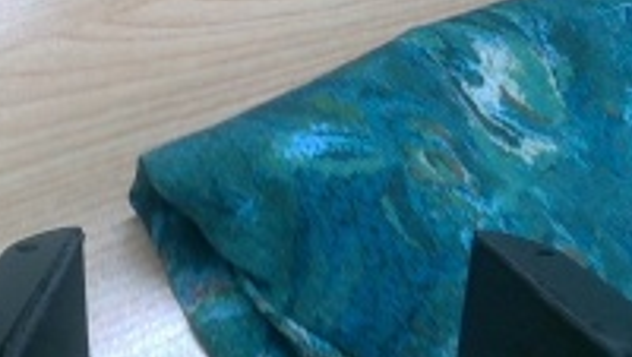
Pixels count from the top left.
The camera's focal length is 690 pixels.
<question>Camera-wise, pixel [93, 251] or pixel [548, 311], which is closer?
(a) pixel [548, 311]
(b) pixel [93, 251]</question>
<answer>a</answer>
<question>Where along the depth axis is pixel [118, 80], counting from the camera?
(a) 0.656 meters
(b) 0.411 meters
(c) 0.161 meters
(d) 0.257 meters</question>
<answer>c</answer>
<question>what is distance of pixel [437, 61] to the camera
(a) 0.162 meters
(b) 0.339 meters</question>
<answer>a</answer>
<question>Would you say pixel [17, 42] or pixel [292, 251] is farther from the camera?
(a) pixel [292, 251]
(b) pixel [17, 42]</question>
<answer>b</answer>
<question>Estimate the real-world distance between pixel [548, 311] and pixel [437, 61].
(a) 0.153 meters
(b) 0.089 meters
(c) 0.263 meters
(d) 0.052 meters</question>
<answer>b</answer>
<question>Report the depth value at pixel [304, 213].
(a) 0.207 meters
(b) 0.121 meters</question>
<answer>b</answer>
